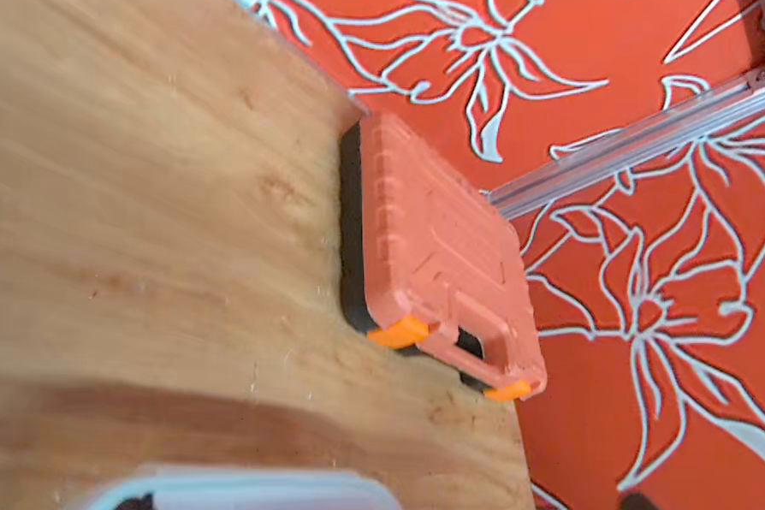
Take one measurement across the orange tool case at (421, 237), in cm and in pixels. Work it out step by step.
True size ≈ 20.5 cm
Edges: (396, 119), (449, 365)
Apparent size = √((449 - 396)² + (365 - 119)²) = 252 px
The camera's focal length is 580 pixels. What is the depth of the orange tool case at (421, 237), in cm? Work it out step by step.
Depth = focal length × true size / apparent size = 580 × 20.5 / 252 = 47.2 cm
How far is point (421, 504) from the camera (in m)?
0.44
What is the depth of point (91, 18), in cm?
35.2
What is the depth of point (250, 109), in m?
0.45
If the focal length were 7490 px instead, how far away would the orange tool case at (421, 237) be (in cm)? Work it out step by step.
Depth = focal length × true size / apparent size = 7490 × 20.5 / 252 = 609.3 cm
